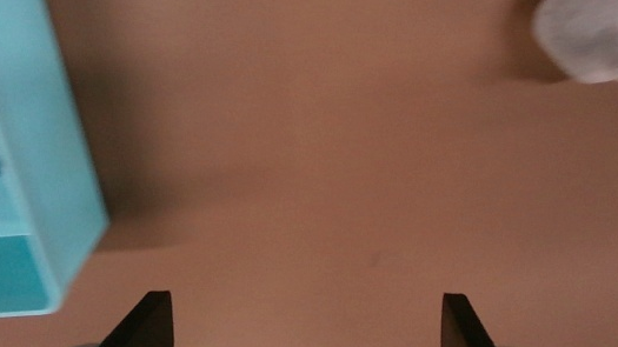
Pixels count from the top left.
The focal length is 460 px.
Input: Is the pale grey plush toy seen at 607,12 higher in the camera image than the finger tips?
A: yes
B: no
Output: A
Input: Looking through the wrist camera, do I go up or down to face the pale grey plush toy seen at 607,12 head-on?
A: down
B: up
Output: B
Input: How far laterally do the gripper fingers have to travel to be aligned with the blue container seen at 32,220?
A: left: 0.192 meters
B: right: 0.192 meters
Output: A
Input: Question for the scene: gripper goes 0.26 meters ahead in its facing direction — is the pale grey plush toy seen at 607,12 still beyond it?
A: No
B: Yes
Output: A
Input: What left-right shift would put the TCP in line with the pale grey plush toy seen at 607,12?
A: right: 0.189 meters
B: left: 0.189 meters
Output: A
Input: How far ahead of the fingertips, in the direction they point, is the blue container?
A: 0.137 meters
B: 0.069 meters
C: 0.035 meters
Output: A
